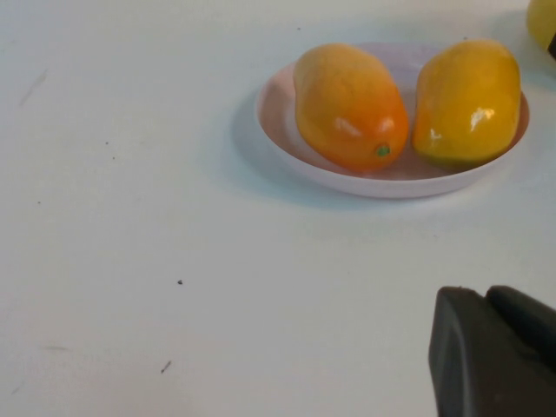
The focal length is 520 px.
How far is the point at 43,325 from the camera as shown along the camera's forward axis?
10.73 inches

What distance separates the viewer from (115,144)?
0.390 m

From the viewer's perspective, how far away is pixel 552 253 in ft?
0.927

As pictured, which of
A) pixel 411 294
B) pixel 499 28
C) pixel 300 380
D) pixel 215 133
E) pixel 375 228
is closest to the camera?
pixel 300 380

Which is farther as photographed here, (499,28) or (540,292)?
(499,28)

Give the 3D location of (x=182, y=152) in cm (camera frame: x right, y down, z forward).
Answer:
(-6.6, -4.5, 37.6)

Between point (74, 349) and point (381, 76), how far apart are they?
8.96 inches

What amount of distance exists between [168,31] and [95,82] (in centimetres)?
10.8

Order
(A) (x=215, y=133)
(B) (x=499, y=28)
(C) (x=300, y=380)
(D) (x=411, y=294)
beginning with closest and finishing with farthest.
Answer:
(C) (x=300, y=380) → (D) (x=411, y=294) → (A) (x=215, y=133) → (B) (x=499, y=28)

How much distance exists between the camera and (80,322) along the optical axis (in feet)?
0.891

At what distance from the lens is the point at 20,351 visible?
0.859 ft

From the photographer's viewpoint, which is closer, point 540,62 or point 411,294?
point 411,294

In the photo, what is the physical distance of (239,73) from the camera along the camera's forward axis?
0.455 meters

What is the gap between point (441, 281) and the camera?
0.274 m

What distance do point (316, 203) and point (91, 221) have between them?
5.54 inches

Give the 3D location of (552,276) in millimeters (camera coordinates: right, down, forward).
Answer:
(142, 31, 271)

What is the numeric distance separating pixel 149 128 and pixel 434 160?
0.696 feet

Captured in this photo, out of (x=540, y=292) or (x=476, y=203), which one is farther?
(x=476, y=203)

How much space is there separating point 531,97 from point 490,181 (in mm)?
109

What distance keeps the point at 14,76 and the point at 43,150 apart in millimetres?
140

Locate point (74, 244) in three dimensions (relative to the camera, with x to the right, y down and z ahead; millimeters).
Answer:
(-119, 17, 314)

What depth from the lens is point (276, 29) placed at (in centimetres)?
51.6

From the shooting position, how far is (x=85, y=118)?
41.9 centimetres
